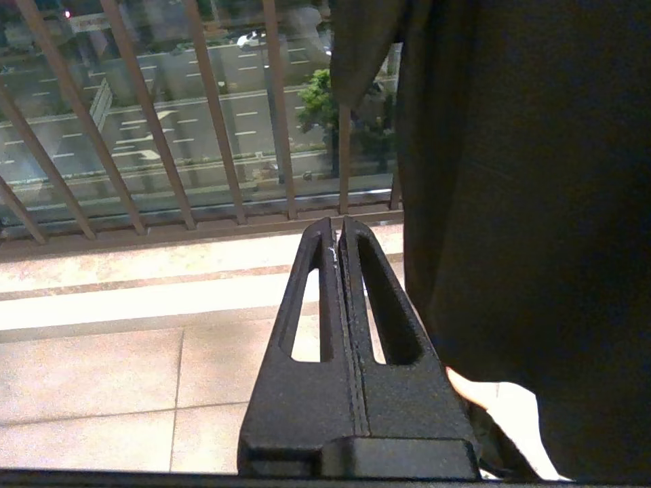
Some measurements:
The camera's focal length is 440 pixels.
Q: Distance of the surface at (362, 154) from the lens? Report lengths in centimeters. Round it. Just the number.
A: 104
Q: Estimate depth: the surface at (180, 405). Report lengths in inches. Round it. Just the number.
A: 46
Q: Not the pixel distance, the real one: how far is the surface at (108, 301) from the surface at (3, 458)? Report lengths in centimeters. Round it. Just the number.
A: 47
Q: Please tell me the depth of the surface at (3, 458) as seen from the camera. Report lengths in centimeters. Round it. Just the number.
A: 108
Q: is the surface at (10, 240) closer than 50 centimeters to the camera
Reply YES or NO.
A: NO
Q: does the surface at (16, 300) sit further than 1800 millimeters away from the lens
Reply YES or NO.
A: NO
